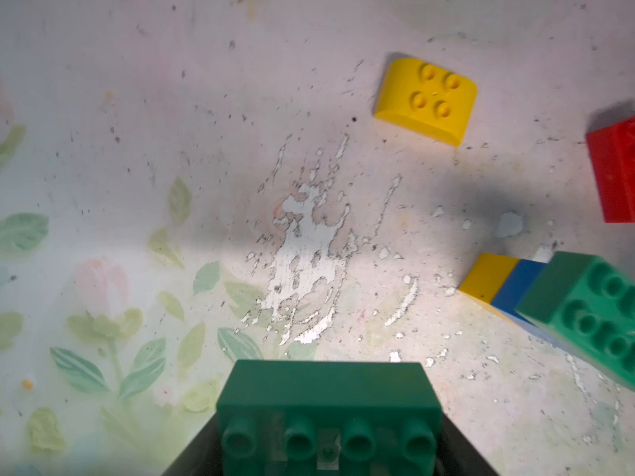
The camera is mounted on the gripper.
Could you estimate how far the yellow round-topped brick at <426, 99> is from the camera?
16.3 cm.
Give me the longest visible dimension of the yellow round-topped brick at <426, 99>.
6.1 cm.
From this vantage point, how far off is the dark green oblong lego brick at <328, 405>?
6.6 cm.
